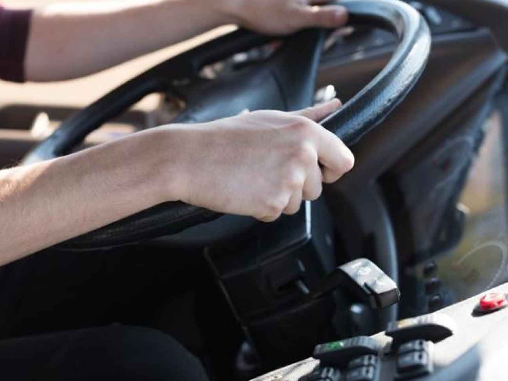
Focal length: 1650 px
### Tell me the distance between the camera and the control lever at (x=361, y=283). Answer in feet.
6 feet

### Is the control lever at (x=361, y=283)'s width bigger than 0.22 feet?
no

